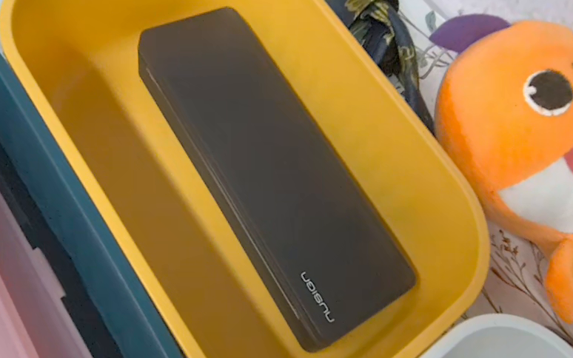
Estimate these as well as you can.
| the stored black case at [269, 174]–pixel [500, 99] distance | 12.8 cm |
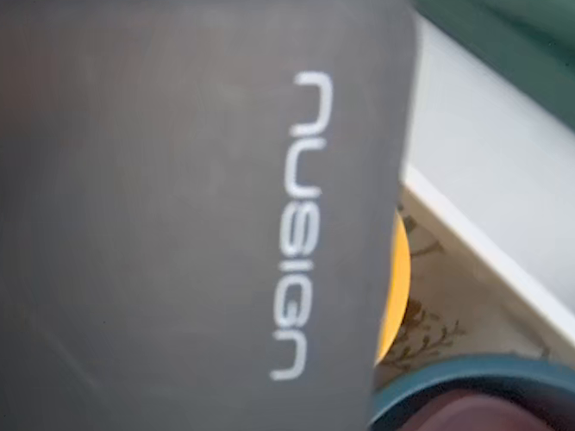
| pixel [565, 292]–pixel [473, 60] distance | 9.0 cm |
